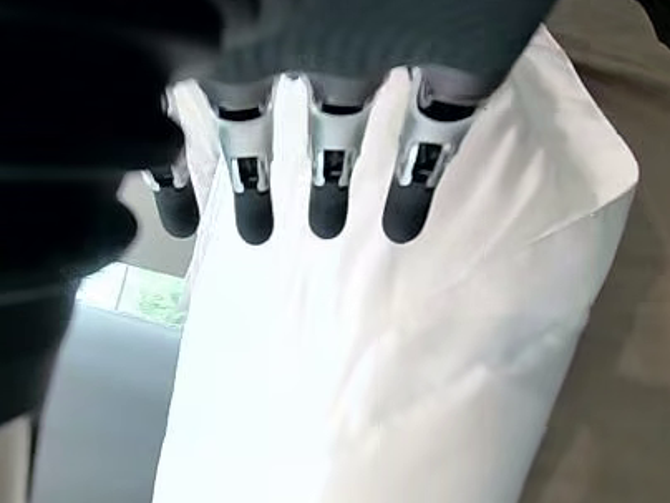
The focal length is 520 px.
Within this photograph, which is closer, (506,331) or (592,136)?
(506,331)

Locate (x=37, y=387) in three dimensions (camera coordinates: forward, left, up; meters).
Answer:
(0.069, 0.043, -0.019)

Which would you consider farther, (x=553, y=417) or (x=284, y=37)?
(x=553, y=417)

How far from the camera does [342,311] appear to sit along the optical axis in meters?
0.449

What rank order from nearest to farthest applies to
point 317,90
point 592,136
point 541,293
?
point 317,90
point 541,293
point 592,136

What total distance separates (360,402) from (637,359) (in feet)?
0.611

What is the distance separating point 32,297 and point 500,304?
1.095ft

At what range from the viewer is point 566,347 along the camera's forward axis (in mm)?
332

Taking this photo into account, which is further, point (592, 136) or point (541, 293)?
point (592, 136)

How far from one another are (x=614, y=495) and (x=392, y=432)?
0.401 feet

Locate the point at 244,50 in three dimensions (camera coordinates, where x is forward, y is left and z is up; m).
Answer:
(0.086, 0.015, 0.031)

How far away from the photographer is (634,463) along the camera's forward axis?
318 mm

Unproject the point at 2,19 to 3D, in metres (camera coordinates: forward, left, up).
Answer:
(0.051, 0.033, 0.023)

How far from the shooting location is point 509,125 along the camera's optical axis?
0.477 m

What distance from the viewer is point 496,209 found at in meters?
0.416

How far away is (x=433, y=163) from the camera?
0.152 metres

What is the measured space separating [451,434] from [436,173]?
0.207 meters

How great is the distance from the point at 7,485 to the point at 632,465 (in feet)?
1.101

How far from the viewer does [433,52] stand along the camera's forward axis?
0.316ft

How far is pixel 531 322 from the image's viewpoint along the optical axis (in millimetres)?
346

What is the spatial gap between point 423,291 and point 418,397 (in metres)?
0.082

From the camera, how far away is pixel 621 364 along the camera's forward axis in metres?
0.379

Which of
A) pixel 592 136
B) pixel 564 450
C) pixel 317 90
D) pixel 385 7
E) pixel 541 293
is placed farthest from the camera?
pixel 592 136
